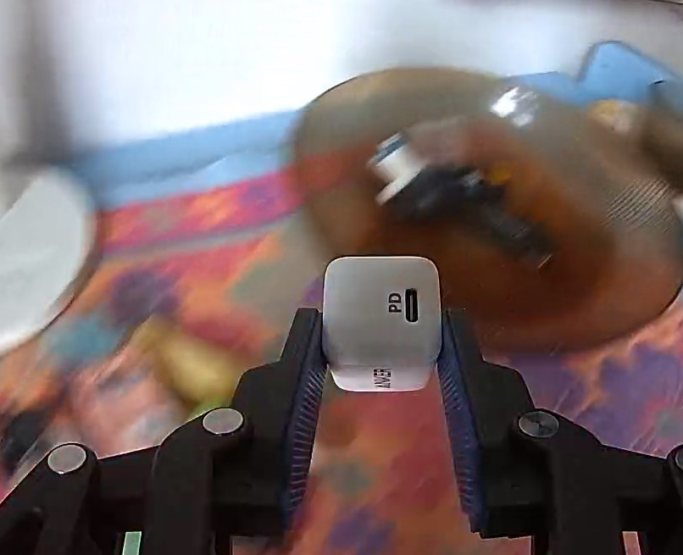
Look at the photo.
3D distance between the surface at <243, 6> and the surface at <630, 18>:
23 inches.
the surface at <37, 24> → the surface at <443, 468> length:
15 inches.
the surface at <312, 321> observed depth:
5 inches.
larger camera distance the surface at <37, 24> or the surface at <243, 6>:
The surface at <243, 6>.
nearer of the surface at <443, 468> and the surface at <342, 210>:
The surface at <443, 468>.
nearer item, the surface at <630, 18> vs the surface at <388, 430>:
The surface at <388, 430>.
